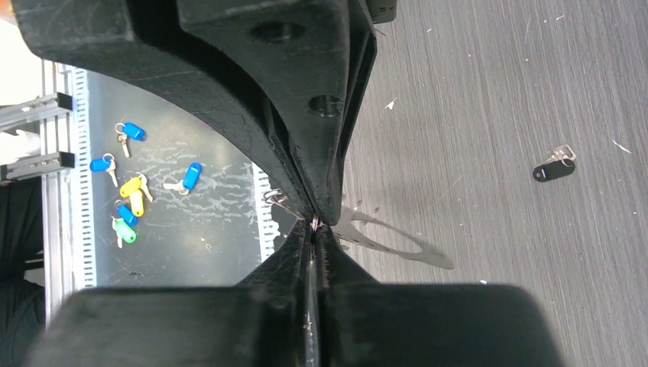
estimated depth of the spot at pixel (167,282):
56.6 cm
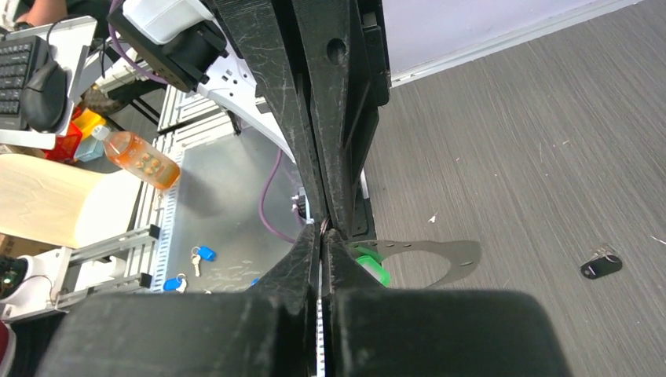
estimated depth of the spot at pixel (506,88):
63.2 cm
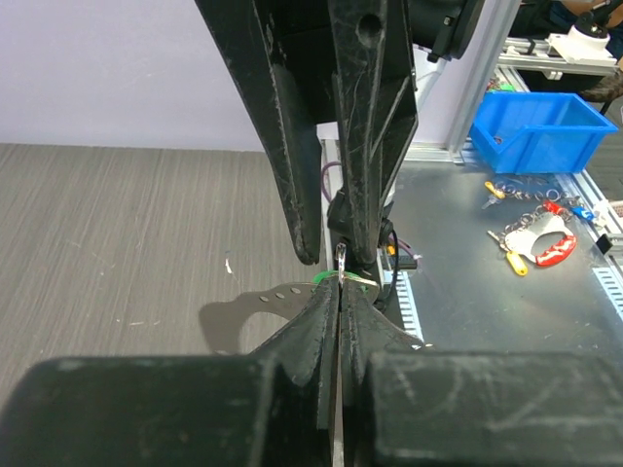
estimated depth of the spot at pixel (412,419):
3.1 cm
